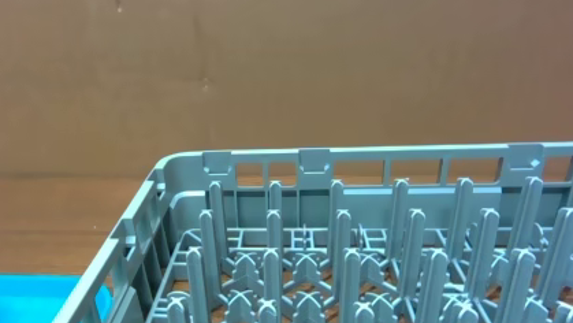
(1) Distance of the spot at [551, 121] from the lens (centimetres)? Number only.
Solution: 59.6
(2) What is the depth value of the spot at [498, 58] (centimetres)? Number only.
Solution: 57.1
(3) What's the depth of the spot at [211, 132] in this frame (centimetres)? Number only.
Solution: 61.7
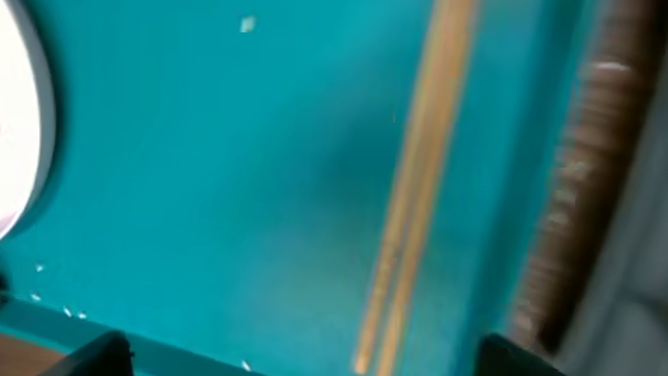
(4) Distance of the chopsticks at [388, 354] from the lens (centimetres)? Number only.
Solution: 22.1
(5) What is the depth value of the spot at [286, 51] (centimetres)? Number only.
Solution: 19.5
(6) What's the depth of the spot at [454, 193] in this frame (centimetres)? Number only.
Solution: 19.5
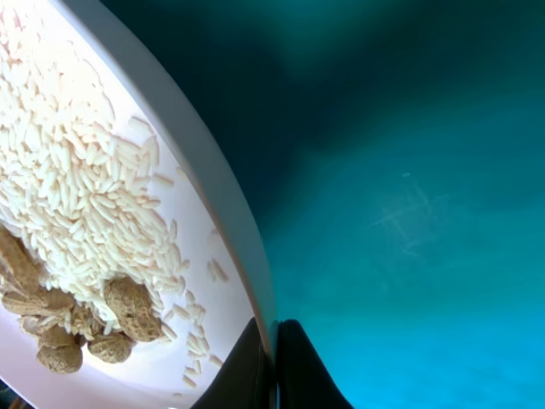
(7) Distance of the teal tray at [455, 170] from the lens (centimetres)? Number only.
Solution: 10.8
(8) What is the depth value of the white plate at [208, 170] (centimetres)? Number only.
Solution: 6.9
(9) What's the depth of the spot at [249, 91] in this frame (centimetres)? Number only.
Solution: 11.9
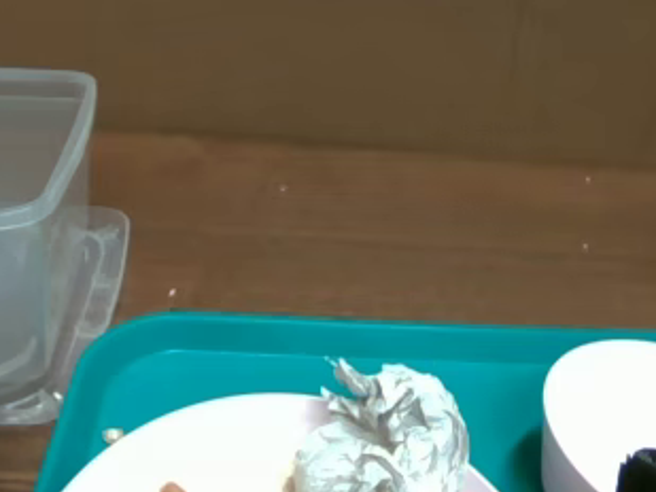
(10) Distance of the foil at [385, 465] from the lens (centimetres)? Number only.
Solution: 24.8
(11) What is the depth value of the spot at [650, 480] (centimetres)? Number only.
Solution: 9.1
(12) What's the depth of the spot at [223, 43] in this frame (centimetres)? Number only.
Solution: 57.0
